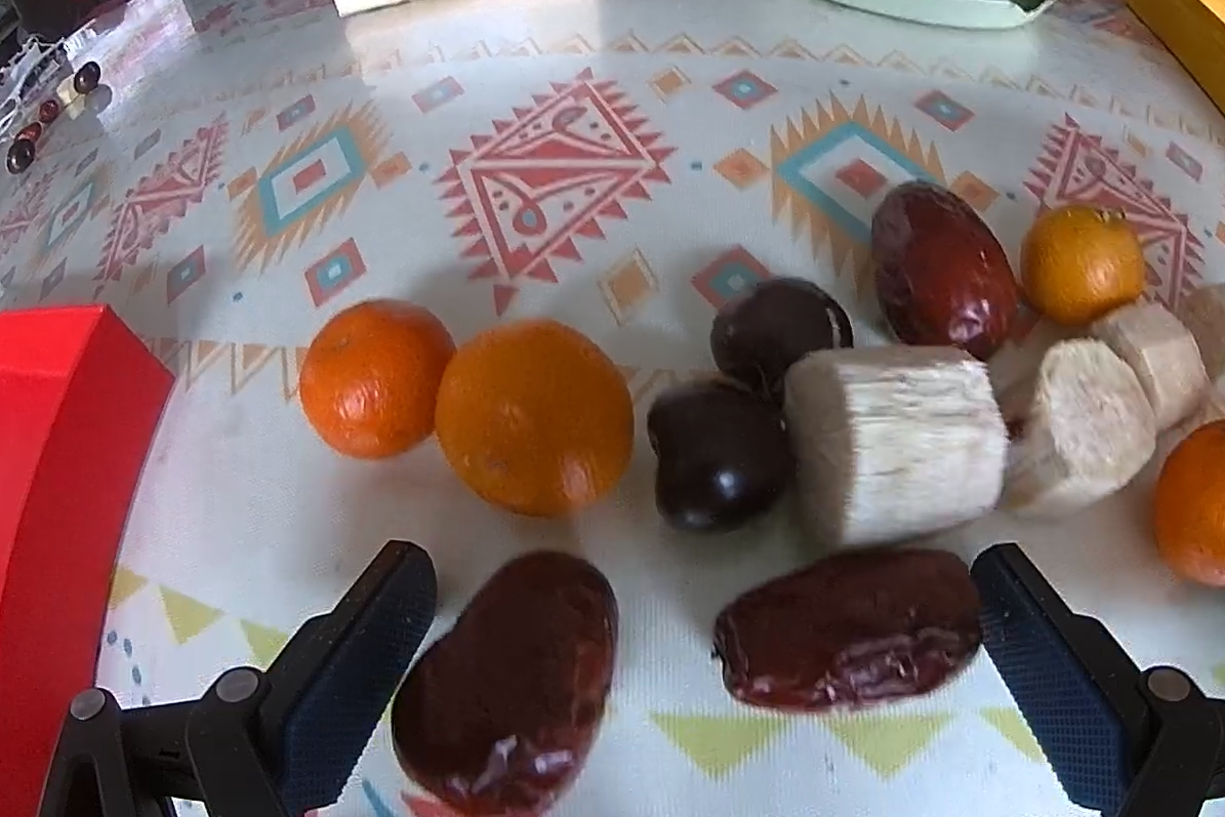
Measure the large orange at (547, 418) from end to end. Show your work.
Actual size ≈ 3.4 cm
Endpoints: (437, 418), (633, 418)
Apparent size = 633 − 437 = 196 px
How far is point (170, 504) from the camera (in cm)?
11.5
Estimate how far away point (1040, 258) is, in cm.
13.2
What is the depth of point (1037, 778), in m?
0.09
